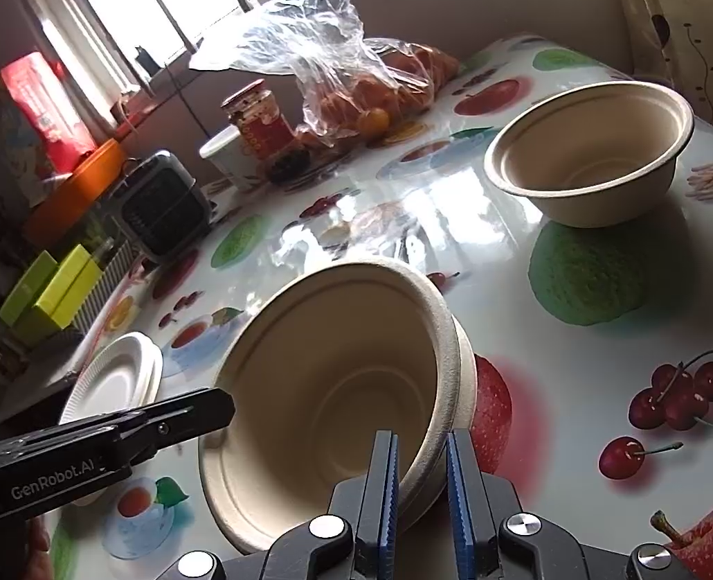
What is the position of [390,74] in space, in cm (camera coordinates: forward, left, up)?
(47.7, -3.4, 26.6)

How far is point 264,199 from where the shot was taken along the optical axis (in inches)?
21.34

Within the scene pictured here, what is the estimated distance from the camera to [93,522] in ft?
0.900

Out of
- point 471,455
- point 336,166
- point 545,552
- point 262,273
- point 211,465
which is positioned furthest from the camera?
point 336,166

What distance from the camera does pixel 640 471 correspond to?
0.405ft

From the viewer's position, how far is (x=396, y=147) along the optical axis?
1.493 ft

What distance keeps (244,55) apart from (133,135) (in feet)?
1.438

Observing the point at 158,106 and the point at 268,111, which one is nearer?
the point at 268,111

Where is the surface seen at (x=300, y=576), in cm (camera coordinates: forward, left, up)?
(6.1, 1.1, -4.8)

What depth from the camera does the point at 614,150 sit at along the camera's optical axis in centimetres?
24.0

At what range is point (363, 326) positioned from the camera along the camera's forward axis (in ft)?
0.655

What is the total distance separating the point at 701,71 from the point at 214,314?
0.606m

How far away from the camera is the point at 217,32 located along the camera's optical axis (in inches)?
20.57

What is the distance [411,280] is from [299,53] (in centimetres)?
47.9

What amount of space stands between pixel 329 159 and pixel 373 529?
506mm

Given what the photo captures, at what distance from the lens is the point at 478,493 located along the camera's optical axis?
0.083m

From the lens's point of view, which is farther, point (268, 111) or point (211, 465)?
point (268, 111)

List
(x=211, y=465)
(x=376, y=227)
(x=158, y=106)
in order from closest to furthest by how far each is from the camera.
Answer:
1. (x=211, y=465)
2. (x=376, y=227)
3. (x=158, y=106)

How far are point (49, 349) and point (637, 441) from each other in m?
0.914

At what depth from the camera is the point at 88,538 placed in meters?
0.265

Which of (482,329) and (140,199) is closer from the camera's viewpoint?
(482,329)

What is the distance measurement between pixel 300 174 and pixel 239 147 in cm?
10.3

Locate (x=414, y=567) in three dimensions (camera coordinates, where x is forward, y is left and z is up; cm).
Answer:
(14.5, -2.1, -11.1)
